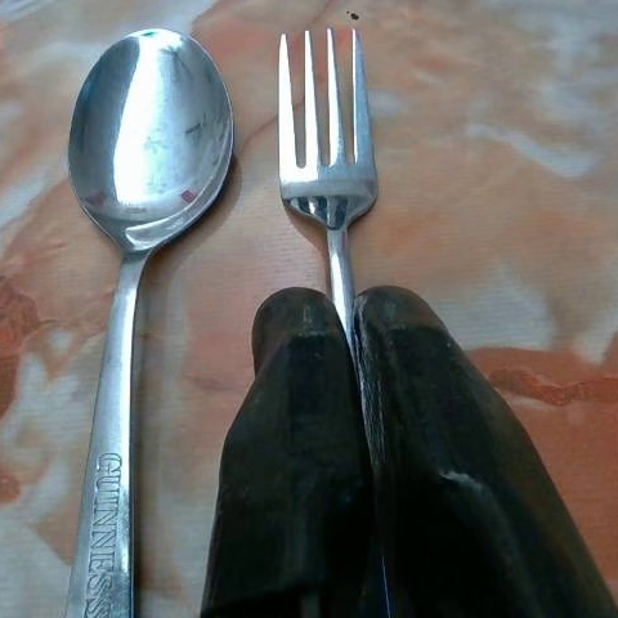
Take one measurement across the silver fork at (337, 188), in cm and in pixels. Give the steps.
True span ≈ 2.3 cm
Edge pixels: (281, 190), (376, 187)
Span in the image = √((376 - 281)² + (190 - 187)²) = 95 px
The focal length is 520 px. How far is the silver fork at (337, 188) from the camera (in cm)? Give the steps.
Distance from the camera = focal length × true span / span in the image = 520 × 2.3 / 95 = 12.6 cm
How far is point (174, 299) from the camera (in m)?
0.119
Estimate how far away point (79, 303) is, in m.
0.122
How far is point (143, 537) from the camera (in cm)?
9.5
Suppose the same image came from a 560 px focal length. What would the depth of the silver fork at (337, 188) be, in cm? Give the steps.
Distance from the camera = focal length × true span / span in the image = 560 × 2.3 / 95 = 13.6 cm
